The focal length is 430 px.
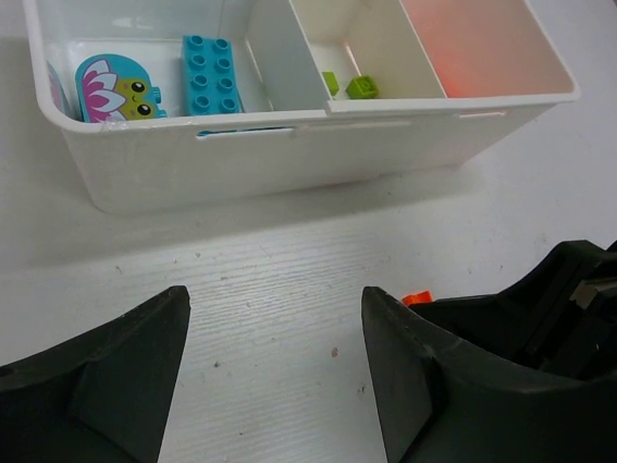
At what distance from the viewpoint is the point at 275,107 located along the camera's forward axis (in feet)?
0.96

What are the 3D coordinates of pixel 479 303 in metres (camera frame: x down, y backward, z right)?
(0.036, -0.214, 0.086)

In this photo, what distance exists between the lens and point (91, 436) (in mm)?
75

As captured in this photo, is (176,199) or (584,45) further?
(584,45)

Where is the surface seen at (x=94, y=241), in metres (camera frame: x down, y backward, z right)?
(0.005, -0.224, -0.115)

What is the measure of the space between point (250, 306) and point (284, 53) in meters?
0.16

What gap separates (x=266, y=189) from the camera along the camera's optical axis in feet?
0.85

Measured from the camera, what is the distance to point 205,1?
0.28m

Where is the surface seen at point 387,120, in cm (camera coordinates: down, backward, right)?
(-5.7, -22.2, 4.1)

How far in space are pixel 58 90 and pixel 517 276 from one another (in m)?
0.32

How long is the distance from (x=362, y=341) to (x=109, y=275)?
15.1 centimetres

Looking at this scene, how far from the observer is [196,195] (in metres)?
0.23

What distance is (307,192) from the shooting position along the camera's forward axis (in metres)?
0.29

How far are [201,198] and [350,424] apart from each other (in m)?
0.15

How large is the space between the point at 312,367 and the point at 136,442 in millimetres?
153

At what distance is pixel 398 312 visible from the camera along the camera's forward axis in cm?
11.4

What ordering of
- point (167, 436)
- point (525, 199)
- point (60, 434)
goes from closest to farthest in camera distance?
point (60, 434) < point (167, 436) < point (525, 199)

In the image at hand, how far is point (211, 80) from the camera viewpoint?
0.27 m

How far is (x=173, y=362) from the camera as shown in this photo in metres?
0.13

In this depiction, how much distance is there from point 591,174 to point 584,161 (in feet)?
0.05

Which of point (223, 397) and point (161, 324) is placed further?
point (223, 397)

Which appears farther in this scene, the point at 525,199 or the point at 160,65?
the point at 525,199

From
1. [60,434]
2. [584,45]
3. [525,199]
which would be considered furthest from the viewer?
[584,45]
